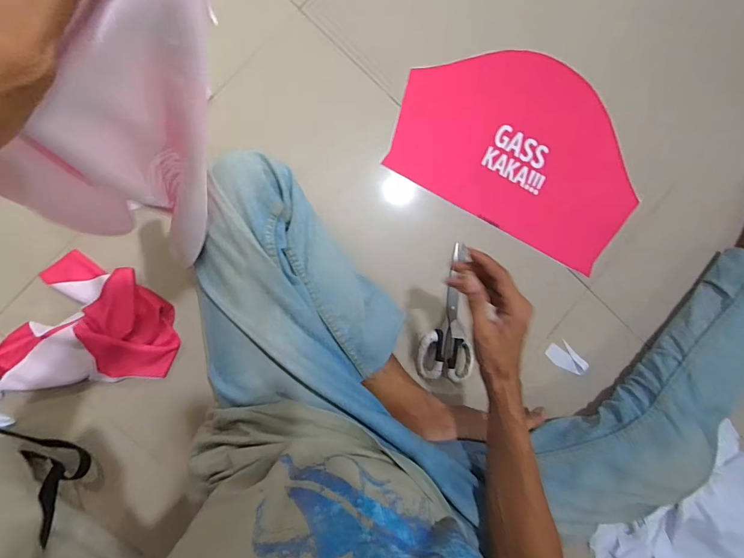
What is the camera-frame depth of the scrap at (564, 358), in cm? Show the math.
Opposite edges: (551, 343), (582, 375)
Actual size parallel to the image plane ≈ 6.9 cm
Apparent size = √((582 − 551)² + (375 − 343)²) = 45 px
Focal length ≈ 400 px
Depth = focal length × actual size / apparent size = 400 × 6.9 / 45 = 61.3 cm
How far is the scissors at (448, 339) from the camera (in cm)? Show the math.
Opposite edges: (458, 242), (443, 378)
Actual size parallel to the image plane ≈ 20.3 cm
Apparent size = √((458 − 443)² + (378 − 242)²) = 137 px
Depth = focal length × actual size / apparent size = 400 × 20.3 / 137 = 59.3 cm
